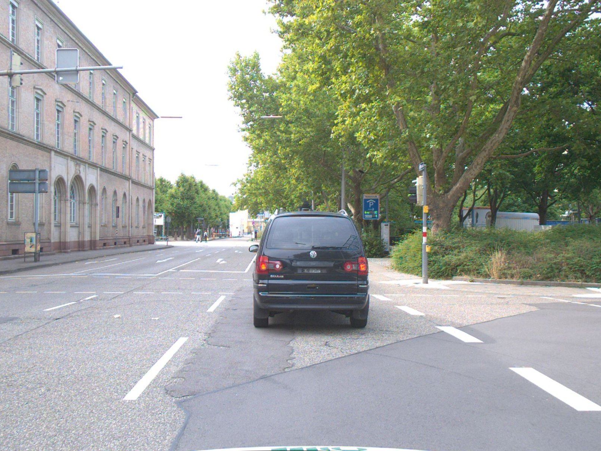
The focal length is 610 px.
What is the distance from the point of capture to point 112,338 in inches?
326

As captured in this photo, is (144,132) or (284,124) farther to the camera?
(144,132)

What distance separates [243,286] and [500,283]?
7.52 meters

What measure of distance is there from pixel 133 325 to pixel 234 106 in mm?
31710

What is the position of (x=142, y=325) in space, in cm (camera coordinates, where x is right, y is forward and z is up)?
(-249, 952, -150)

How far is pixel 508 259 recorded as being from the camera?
18.5 meters

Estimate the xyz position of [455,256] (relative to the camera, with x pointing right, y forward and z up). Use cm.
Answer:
(500, 1976, -97)

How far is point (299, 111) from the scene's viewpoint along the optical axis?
34361mm

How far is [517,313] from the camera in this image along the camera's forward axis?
11522 mm

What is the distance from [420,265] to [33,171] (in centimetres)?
1891

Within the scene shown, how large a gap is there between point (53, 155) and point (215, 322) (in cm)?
2868

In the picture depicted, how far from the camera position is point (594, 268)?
55.5ft

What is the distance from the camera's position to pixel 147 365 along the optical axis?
6658 mm

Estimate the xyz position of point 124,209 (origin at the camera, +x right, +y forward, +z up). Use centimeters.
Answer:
(-1555, 5321, 137)

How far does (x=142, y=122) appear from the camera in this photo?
61307mm

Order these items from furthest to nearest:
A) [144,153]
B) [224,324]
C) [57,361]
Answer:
[144,153] → [224,324] → [57,361]

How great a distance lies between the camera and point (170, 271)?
75.4 ft

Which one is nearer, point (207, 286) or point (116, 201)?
point (207, 286)

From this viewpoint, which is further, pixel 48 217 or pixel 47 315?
pixel 48 217

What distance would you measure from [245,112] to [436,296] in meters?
27.6

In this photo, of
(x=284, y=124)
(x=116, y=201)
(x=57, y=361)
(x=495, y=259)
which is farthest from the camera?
(x=116, y=201)

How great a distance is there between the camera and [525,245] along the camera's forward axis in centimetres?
2140

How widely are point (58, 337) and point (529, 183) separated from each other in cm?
3378
